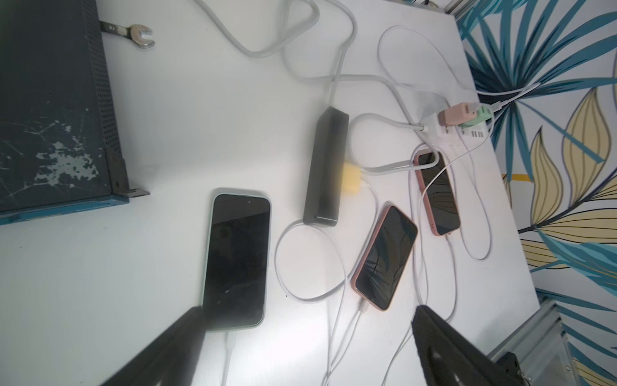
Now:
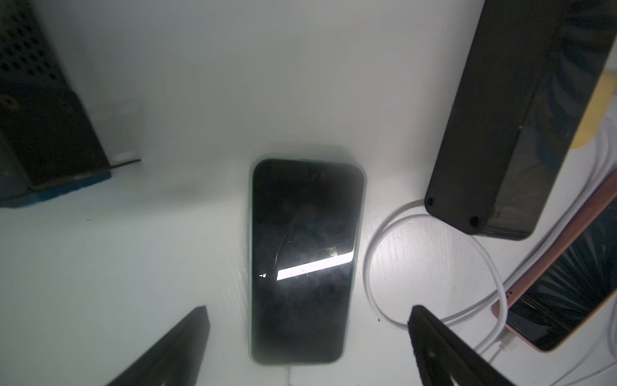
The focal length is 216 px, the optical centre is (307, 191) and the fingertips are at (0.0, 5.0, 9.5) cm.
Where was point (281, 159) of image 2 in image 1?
[228, 194]
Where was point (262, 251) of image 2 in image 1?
[215, 246]
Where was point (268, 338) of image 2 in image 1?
[214, 311]
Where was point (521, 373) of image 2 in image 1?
[376, 330]
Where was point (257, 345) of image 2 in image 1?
[207, 316]
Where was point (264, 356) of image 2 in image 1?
[211, 325]
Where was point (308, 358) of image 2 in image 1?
[239, 324]
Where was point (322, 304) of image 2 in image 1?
[248, 283]
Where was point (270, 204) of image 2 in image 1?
[221, 219]
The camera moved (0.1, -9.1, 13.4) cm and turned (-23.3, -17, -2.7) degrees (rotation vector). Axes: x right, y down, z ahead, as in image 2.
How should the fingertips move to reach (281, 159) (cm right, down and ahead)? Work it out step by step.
In image 1: (228, 194)
Lens distortion: small
With the camera's turn undone = (228, 194) rotated by (23.3, 17, 2.7) degrees = (295, 101)
Parallax in y = 101 − 159 = -58 px
Pixels from centre = 101 − 191 = -90 px
Depth = (focal length × move down − pixels from centre × move ahead) ÷ parallax = (216 × (-9.1) − (-90) × 13.4) ÷ (-58) = (-1965.6 − (-1206)) ÷ (-58) = -759.6 ÷ (-58) = 13.1 cm
Right of the camera = (x − centre x) × depth ÷ focal length = (281 − 307) × 13.1 ÷ 216 = -1.6 cm
Down from the camera = (y − centre y) × depth ÷ focal length = (159 − 191) × 13.1 ÷ 216 = -1.9 cm
Offset = (right, down, depth) − fingertips = (-1.6, -1.9, 13.1) − (0.0, 5.0, 9.5) = (-1.6, -6.9, 3.6) cm
Would closing now pinch that exact spot? no
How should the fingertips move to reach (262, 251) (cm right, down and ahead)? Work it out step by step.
In image 1: (215, 246)
Lens distortion: small
With the camera's turn undone = (215, 246) rotated by (23.3, 17, 2.7) degrees = (285, 153)
Parallax in y = 153 − 251 = -98 px
Pixels from centre = 153 − 191 = -38 px
Depth = (focal length × move down − pixels from centre × move ahead) ÷ parallax = (216 × (-9.1) − (-38) × 13.4) ÷ (-98) = (-1965.6 − (-509.2)) ÷ (-98) = -1456.4 ÷ (-98) = 14.9 cm
Right of the camera ≈ -3.1 cm
Down from the camera ≈ 3.9 cm
Offset = (right, down, depth) − fingertips = (-3.1, 3.9, 14.9) − (0.0, 5.0, 9.5) = (-3.1, -1.1, 5.4) cm
Would closing now pinch that exact spot? no
